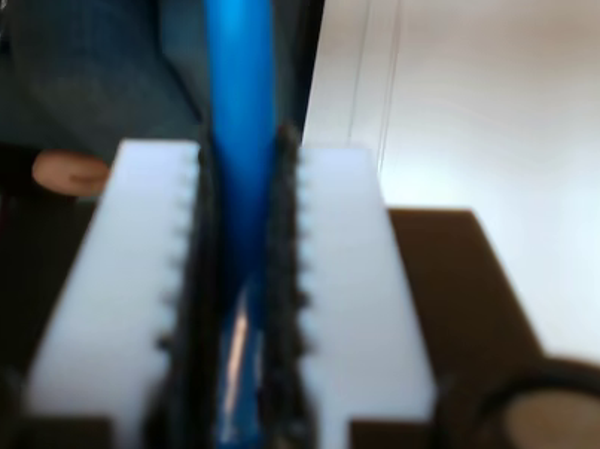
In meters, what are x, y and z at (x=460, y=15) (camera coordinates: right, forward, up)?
(0.348, 1.959, 0.453)

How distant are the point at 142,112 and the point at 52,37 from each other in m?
0.168

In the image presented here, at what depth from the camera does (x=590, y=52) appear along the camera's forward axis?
1880mm

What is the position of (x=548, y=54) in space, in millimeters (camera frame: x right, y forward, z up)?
(516, 1894, 355)

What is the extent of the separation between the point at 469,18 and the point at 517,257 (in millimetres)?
543

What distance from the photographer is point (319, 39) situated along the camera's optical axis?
1.993 metres

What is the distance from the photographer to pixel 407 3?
1993 millimetres

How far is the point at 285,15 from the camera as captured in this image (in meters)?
1.740

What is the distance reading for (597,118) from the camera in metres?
1.832

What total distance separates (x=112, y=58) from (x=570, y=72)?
1094mm

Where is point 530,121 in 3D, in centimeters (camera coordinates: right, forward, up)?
(46.7, 185.2, 21.0)

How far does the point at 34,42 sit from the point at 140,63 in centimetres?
13.6

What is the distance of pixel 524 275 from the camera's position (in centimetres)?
175.7

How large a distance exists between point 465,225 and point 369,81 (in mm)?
1878

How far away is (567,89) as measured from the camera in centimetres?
186.1

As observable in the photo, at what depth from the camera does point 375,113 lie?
191.0 cm

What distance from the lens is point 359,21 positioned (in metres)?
1.998

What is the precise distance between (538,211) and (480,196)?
0.113 metres
